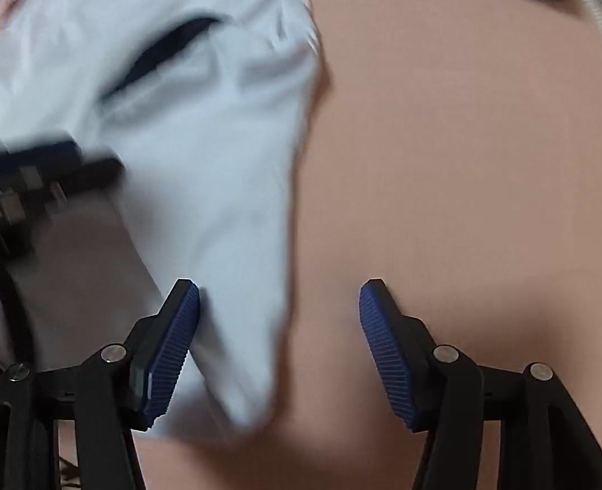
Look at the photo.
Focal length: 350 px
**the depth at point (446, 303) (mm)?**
121mm.

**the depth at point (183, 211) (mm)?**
143mm.

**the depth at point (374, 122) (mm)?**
144mm.

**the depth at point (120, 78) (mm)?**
168mm.

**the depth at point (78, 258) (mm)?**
137mm.

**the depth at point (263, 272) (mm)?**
132mm.

